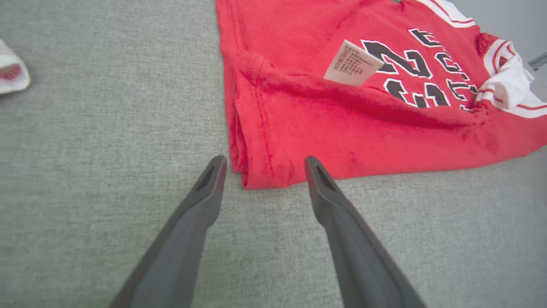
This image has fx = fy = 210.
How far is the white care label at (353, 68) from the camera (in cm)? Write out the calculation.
Actual span ~ 2.6 cm
Edge pixels: (345, 84), (364, 51)
Span in the image = sqrt((364 - 345)**2 + (84 - 51)**2) = 38 px
Distance from the camera = focal length * actual span / span in the image = 210 * 2.6 / 38 = 14.4 cm
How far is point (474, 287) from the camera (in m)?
0.15
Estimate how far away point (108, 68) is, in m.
0.13
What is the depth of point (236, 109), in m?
0.13
